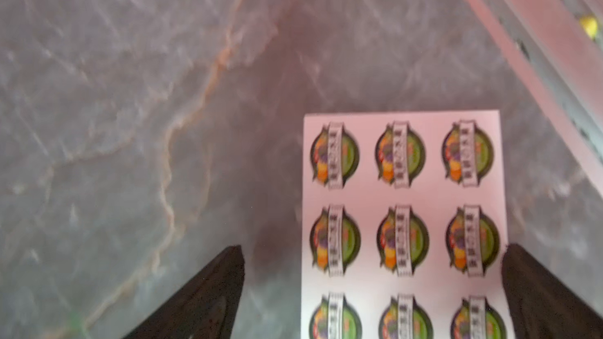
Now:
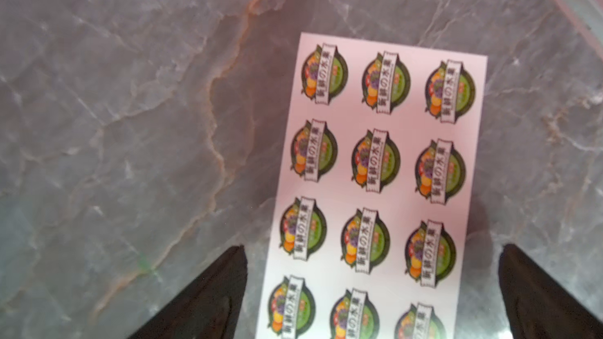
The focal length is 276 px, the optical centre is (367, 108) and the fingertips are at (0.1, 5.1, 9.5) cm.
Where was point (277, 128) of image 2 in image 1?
[233, 185]
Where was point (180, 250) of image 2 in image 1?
[115, 310]
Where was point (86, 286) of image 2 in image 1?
out of view
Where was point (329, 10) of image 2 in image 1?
[299, 69]
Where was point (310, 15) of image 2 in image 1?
[280, 73]
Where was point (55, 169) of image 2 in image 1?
out of view
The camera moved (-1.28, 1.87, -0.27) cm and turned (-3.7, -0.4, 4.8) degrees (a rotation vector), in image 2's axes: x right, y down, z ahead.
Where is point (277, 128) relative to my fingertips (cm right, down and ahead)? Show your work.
Match in image 1: (233, 185)
Lens distortion: small
Without the rotation = (233, 185) rotated by (3.7, 0.4, -4.8) degrees = (244, 176)
Parallax in y = 176 - 128 = 48 px
Pixels from centre = 176 - 108 = 68 px
Depth = (focal length * move down - pixels from centre * move ahead) / parallax = (276 * 1.87 - 68 * (-0.27)) / 48 = (516.12 - (-18.36)) / 48 = 534.48 / 48 = 11.1 cm
Right of the camera = (x - centre x) * depth / focal length = (277 - 367) * 11.1 / 276 = -3.6 cm
Down from the camera = (y - centre y) * depth / focal length = (128 - 108) * 11.1 / 276 = 0.8 cm
From the fingertips = (right, down, depth) - fingertips = (-3.6, 0.8, 11.1) - (0.1, 5.1, 9.5) = (-3.7, -4.3, 1.6) cm
If I closed now, would that point be between the fingertips? no
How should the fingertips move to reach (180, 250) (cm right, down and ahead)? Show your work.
Match in image 1: (115, 310)
Lens distortion: small
Without the rotation = (115, 310) rotated by (3.7, 0.4, -4.8) degrees = (146, 302)
Parallax in y = 302 - 250 = 52 px
Pixels from centre = 302 - 108 = 194 px
Depth = (focal length * move down - pixels from centre * move ahead) / parallax = (276 * 1.87 - 194 * (-0.27)) / 52 = (516.12 - (-52.38)) / 52 = 568.5 / 52 = 10.9 cm
Right of the camera ≈ -7.4 cm
Down from the camera ≈ 5.3 cm
From the fingertips = (right, down, depth) - fingertips = (-7.4, 5.3, 10.9) - (0.1, 5.1, 9.5) = (-7.5, 0.2, 1.4) cm
If I closed now, would that point be between the fingertips? no
